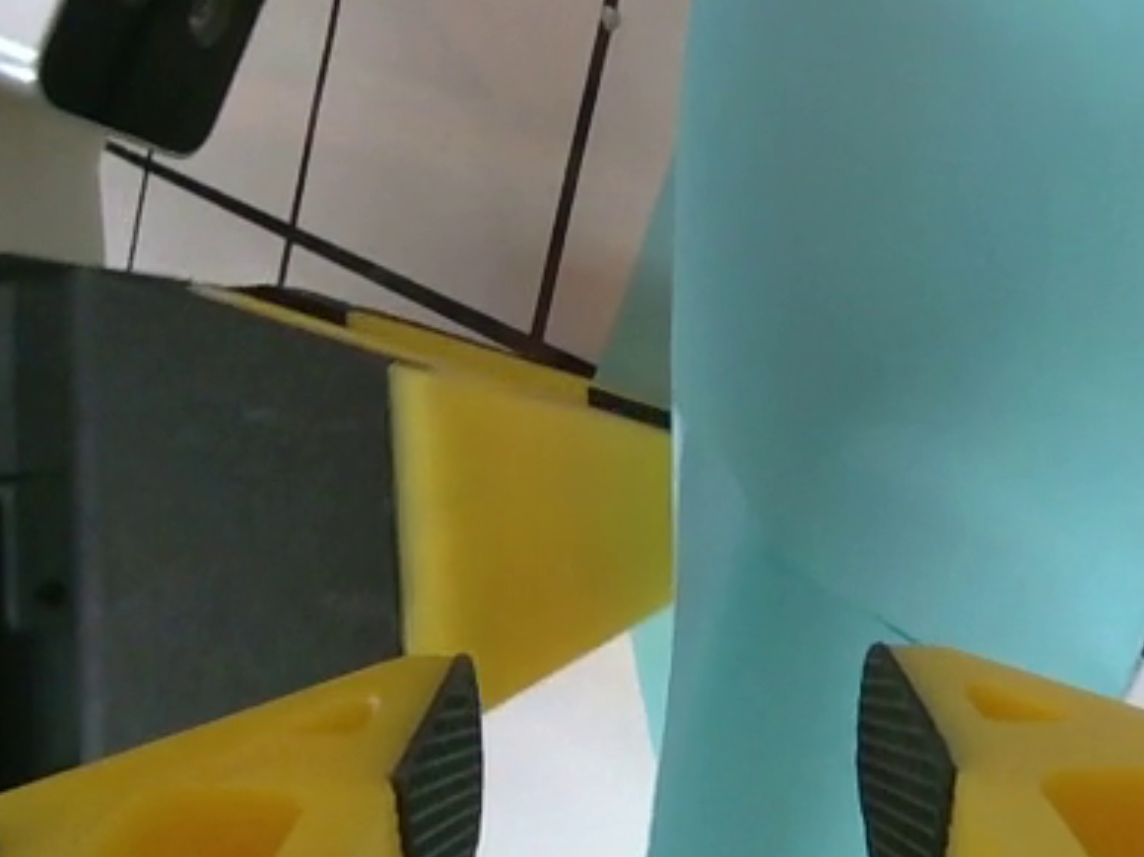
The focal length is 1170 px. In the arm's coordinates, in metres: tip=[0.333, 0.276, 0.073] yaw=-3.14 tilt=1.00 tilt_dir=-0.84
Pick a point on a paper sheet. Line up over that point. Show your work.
Paper sheet: at (1044, 90)
Spot straight below the gripper: (1051, 651)
Gap right in the picture ≈ 0.007 m
Gap up in the picture ≈ 0.065 m
Picture right, in the arm's axes = (cos(yaw), sin(yaw)) = (cos(-3.14), sin(-3.14)) = (-1.000, -0.002)
Picture up, in the arm's axes = (-sin(yaw), cos(yaw)) = (0.002, -1.000)
Move = gap right × picture right + gap up × picture up = 0.007 × (-1.000, -0.002) + 0.065 × (0.002, -1.000) = (-0.007, -0.065) m
New position = tip + move = (0.333, 0.276) + (-0.007, -0.065) = (0.326, 0.211) m
Length of the move = √((-0.007)² + (-0.065)²) = 0.065 m
Already lined up (within 0.02 m)? 0.065 ≥ 0.02, so no
